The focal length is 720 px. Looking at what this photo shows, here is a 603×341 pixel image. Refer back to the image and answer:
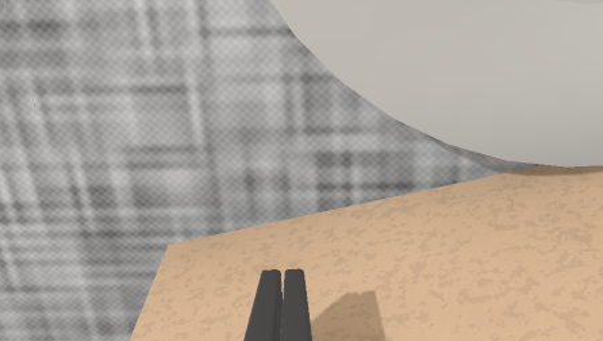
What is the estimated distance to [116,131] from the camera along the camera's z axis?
0.672ft

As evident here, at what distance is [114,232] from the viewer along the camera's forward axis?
0.221 metres

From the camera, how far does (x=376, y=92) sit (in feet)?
0.584

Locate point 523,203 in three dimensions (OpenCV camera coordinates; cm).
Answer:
(5.9, 0.9, 18.5)

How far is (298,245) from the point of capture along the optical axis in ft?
0.654

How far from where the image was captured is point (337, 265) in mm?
185

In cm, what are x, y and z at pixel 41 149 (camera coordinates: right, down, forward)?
(-7.3, -0.6, 20.9)

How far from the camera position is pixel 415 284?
0.555ft

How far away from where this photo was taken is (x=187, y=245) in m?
0.217

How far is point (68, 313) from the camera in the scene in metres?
0.238

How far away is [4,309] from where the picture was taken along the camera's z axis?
0.782 feet
